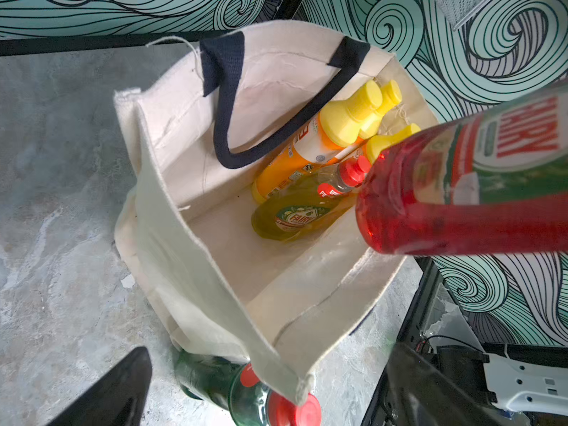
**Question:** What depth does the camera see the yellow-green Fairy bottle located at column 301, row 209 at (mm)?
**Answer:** 330 mm

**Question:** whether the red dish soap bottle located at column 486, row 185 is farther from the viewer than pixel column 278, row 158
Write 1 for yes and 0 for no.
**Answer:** 0

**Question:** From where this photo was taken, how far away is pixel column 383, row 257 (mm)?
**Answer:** 197 mm

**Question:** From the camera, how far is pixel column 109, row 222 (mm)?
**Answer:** 290 mm

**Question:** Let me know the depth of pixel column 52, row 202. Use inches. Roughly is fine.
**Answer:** 10 in

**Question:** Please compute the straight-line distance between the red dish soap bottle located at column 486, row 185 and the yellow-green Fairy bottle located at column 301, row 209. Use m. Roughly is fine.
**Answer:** 0.23 m

